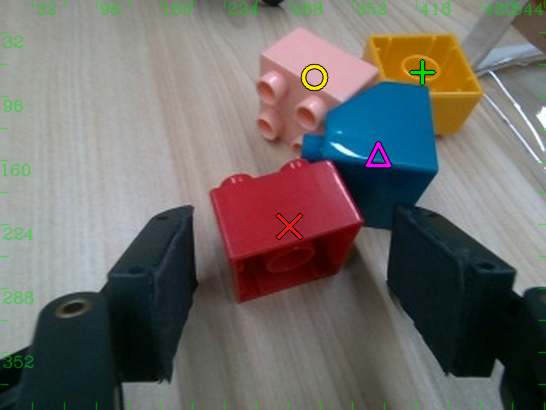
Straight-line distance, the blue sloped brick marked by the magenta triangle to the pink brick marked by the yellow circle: 0.031 metres.
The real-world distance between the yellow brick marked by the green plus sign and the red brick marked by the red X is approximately 0.085 metres.
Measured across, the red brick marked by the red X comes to 0.032 metres.
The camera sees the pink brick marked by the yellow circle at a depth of 0.108 metres.
